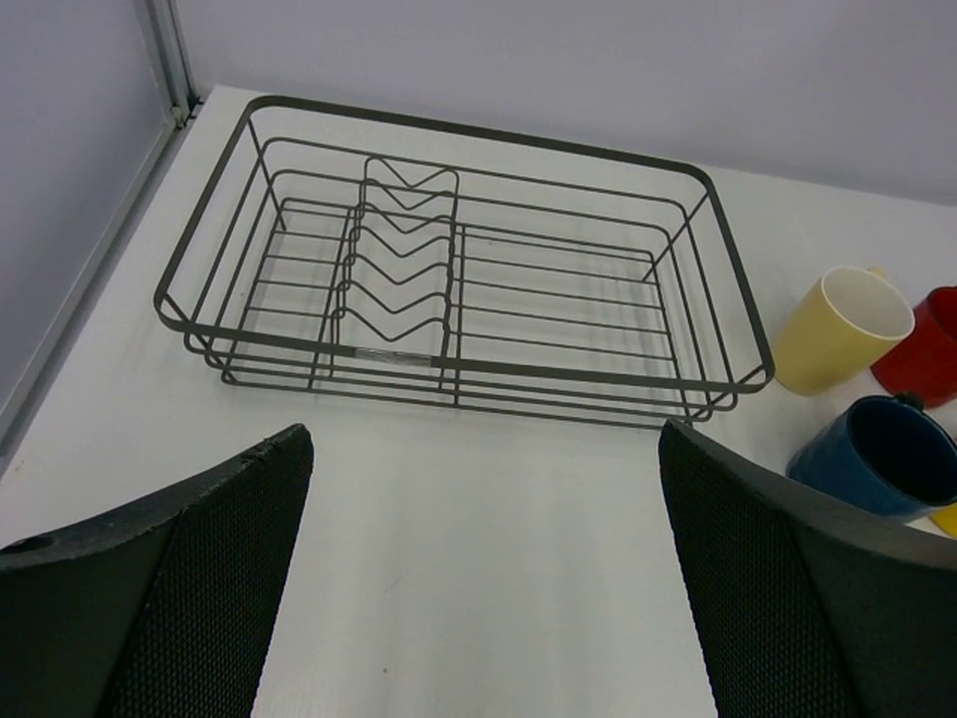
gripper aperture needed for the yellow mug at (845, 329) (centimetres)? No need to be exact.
8 cm

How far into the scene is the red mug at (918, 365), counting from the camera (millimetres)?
532 mm

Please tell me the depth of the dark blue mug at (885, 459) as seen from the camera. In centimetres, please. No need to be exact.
47 cm

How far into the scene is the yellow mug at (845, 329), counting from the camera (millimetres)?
466 mm

